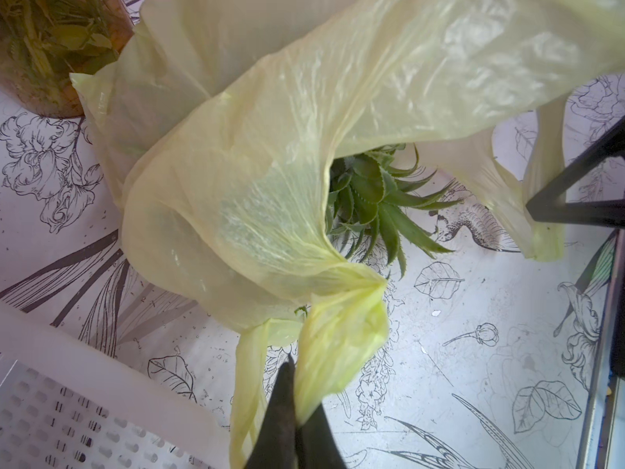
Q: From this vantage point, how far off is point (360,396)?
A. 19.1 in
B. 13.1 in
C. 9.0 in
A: C.
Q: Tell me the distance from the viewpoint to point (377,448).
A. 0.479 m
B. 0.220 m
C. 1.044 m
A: B.
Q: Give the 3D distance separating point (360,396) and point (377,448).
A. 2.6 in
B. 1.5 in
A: B.
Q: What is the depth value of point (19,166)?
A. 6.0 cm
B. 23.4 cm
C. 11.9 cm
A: B.
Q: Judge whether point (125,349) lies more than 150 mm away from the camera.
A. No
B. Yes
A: B.
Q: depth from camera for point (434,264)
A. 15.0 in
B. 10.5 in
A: B.
